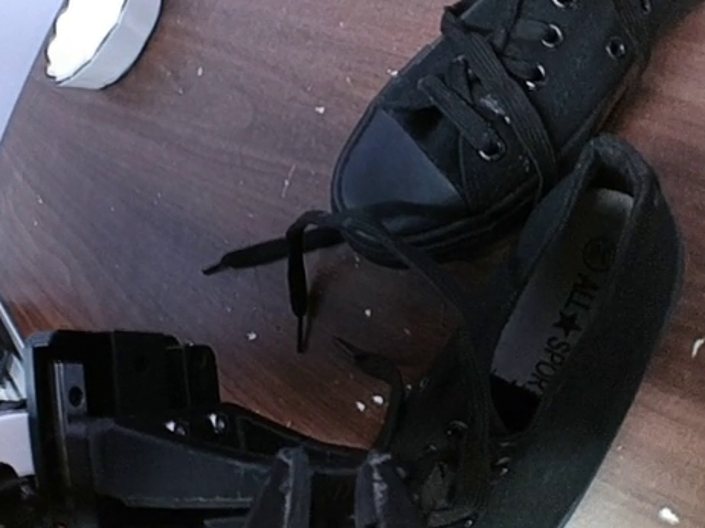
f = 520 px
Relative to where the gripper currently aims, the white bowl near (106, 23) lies 188 mm to the left and 58 mm up.
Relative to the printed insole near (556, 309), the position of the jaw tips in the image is lower.
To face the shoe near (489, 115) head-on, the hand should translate 59 mm to the right and 39 mm up.
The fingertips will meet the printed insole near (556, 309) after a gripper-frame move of 84 mm to the right, 24 mm down and 82 mm forward.
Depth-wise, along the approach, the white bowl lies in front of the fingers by 356 mm.
